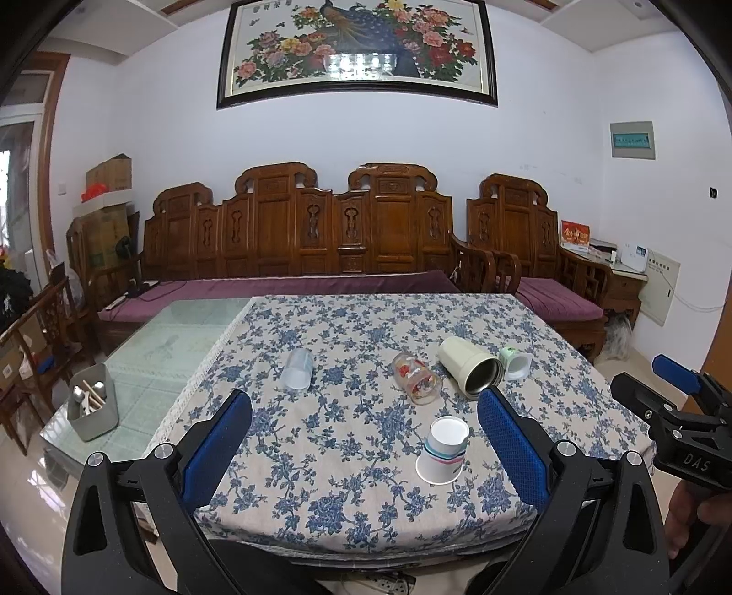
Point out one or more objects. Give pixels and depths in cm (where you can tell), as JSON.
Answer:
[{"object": "carved wooden sofa", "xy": [298, 238], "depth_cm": 159.2}, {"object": "cream steel-lined tumbler", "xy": [469, 365], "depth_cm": 47.7}, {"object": "floral tablecloth", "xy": [348, 499], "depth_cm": 31.8}, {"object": "grey utensil holder", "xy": [92, 405]}, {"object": "clear plastic cup", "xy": [298, 369]}]

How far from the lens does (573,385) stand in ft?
1.646

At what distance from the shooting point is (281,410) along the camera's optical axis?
0.480 m

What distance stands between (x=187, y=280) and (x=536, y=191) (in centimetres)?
239.0

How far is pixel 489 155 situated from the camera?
1473mm

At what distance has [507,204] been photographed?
154.6 centimetres

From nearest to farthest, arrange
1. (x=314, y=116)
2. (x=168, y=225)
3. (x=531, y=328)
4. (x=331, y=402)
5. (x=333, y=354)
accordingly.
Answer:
(x=331, y=402), (x=333, y=354), (x=531, y=328), (x=314, y=116), (x=168, y=225)

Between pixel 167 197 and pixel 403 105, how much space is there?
5.542 feet

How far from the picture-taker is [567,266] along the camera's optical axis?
1481mm

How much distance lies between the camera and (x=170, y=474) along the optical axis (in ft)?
0.181

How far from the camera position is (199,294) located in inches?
52.53

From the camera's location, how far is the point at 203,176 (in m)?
1.496

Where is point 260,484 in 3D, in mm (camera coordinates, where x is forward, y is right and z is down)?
(329, -152, 250)

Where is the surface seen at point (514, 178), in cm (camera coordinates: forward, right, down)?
(149.3, 97.1, -86.2)

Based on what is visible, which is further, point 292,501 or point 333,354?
point 333,354

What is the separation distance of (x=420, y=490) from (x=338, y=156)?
1.668 meters

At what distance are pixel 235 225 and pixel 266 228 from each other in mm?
221
